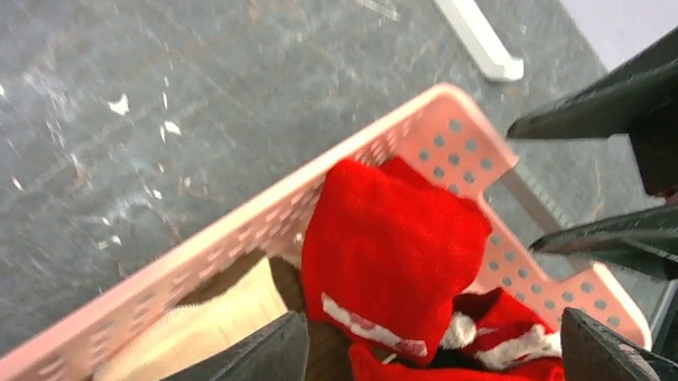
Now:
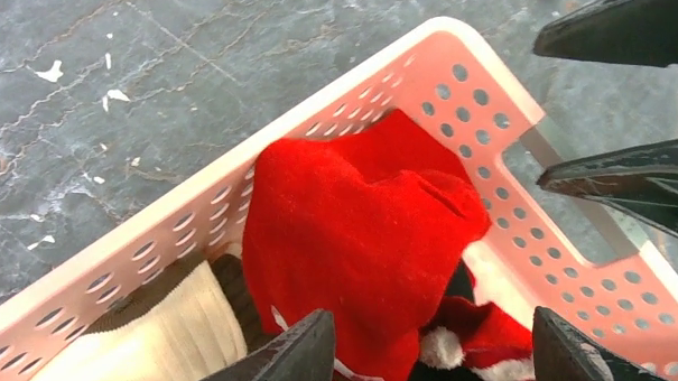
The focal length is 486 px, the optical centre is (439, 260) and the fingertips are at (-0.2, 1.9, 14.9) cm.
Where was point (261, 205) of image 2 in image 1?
[333, 206]
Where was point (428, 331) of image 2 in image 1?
[453, 311]
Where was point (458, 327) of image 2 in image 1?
[471, 312]
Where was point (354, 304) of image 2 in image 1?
[410, 277]
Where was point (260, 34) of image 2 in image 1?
[283, 91]
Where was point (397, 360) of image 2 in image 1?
[437, 326]
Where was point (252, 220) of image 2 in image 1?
[322, 218]
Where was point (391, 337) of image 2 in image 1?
[437, 304]
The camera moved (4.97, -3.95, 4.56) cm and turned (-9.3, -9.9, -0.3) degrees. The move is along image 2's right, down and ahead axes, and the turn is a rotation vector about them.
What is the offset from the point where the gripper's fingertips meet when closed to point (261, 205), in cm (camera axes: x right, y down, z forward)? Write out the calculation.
Match in image 1: (333, 206)
Lens distortion: small
Without the rotation = (333, 206) rotated by (9.3, 9.9, 0.3) degrees = (417, 126)
Disparity in x = 417 - 261 = 156 px
Pixels from centre = 417 - 439 = -22 px
Depth = (focal length × move right - pixels from centre × move ahead) / disparity = (486 × 4.97 - (-22) × 4.56) / 156 = (2415.42 - (-100.32)) / 156 = 2515.74 / 156 = 16.1 cm
Right of the camera = (x - centre x) × depth / focal length = (261 - 439) × 16.1 / 486 = -5.9 cm
Down from the camera = (y - centre y) × depth / focal length = (205 - 260) × 16.1 / 486 = -1.8 cm
From the fingertips = (right, down, depth) - fingertips = (-5.9, -1.8, 16.1) - (-0.2, 1.9, 14.9) = (-5.7, -3.7, 1.2) cm
Is that point where the fingertips would close? no
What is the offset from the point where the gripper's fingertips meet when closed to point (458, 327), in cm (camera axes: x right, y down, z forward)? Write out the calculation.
Match in image 1: (471, 312)
Lens distortion: small
Without the rotation = (471, 312) rotated by (9.3, 9.9, 0.3) degrees = (557, 233)
Disparity in x = 557 - 458 = 99 px
Pixels from centre = 557 - 439 = 118 px
Depth = (focal length × move right - pixels from centre × move ahead) / disparity = (486 × 4.97 - 118 × 4.56) / 99 = (2415.42 - 538.08) / 99 = 1877.34 / 99 = 19.0 cm
Right of the camera = (x - centre x) × depth / focal length = (458 - 439) × 19.0 / 486 = 0.7 cm
Down from the camera = (y - centre y) × depth / focal length = (327 - 260) × 19.0 / 486 = 2.6 cm
From the fingertips = (right, down, depth) - fingertips = (0.7, 2.6, 19.0) - (-0.2, 1.9, 14.9) = (0.9, 0.7, 4.1) cm
Is that point where the fingertips would close? no
